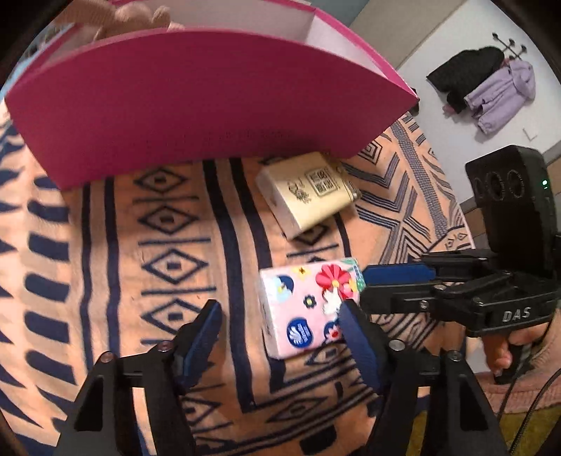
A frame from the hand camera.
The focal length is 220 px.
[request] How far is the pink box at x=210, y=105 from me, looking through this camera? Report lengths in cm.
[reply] about 10.0 cm
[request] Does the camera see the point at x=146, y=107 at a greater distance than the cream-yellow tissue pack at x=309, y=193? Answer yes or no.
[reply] no
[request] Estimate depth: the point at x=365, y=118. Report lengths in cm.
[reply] about 14.9 cm
